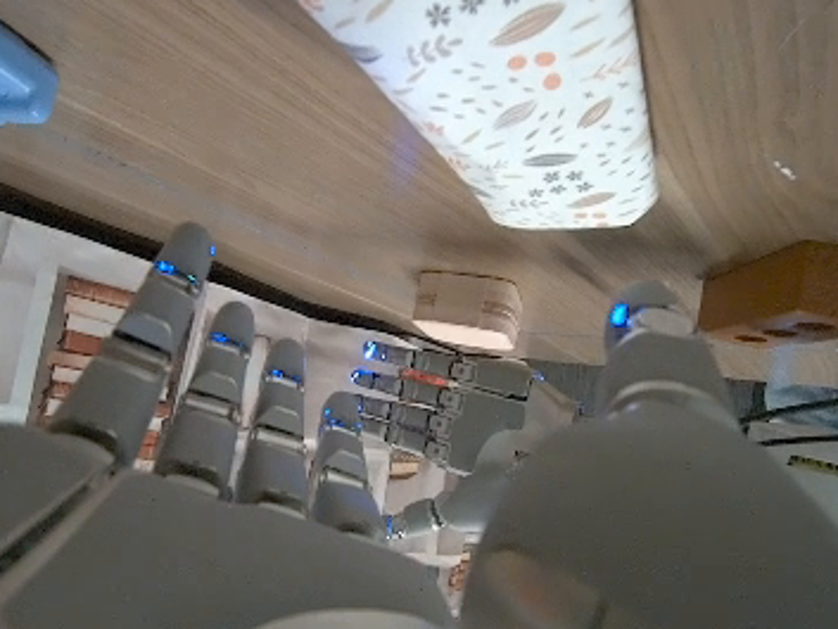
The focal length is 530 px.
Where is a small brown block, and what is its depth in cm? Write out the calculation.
Location: (810, 295)
Edges: (792, 246), (802, 340)
Span in pixels = sqrt((802 - 792)**2 + (340 - 246)**2) = 95 px
Actual span ~ 5.7 cm
Depth = focal length * actual span / span in pixels = 530 * 5.7 / 95 = 31.8 cm
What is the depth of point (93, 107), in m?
0.32
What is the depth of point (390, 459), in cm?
93.3
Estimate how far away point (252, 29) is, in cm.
21.9
